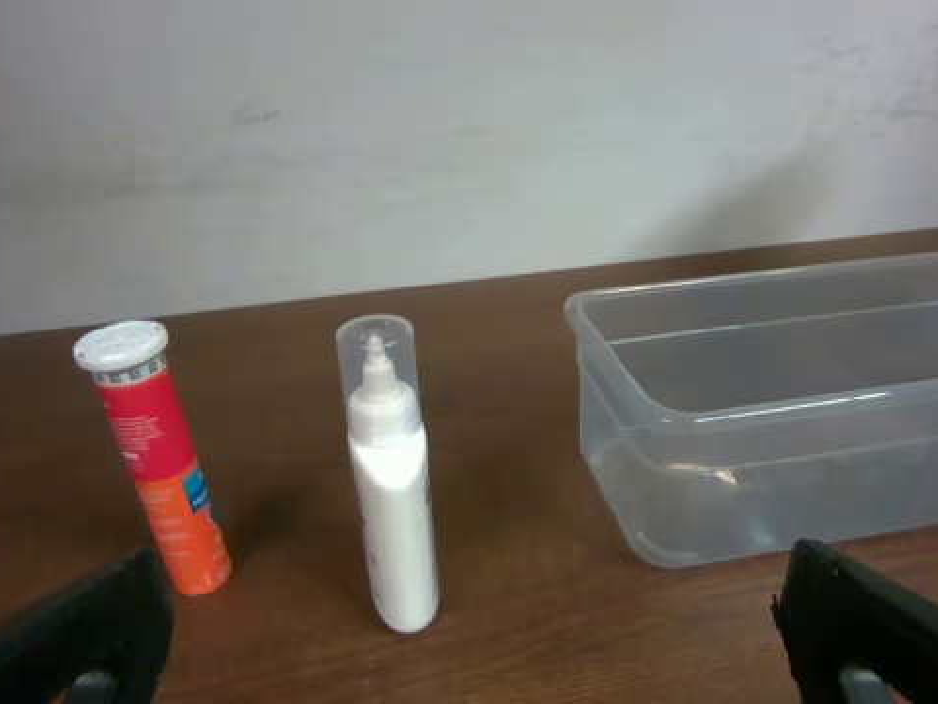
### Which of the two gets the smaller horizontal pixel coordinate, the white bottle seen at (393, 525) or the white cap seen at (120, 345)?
the white cap

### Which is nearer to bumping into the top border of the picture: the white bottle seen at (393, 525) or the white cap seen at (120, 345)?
the white cap

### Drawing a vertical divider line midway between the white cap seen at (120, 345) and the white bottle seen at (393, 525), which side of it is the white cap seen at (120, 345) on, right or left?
left

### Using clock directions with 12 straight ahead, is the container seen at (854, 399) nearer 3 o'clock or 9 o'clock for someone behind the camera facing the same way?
3 o'clock

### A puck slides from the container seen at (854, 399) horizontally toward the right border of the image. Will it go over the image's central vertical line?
no

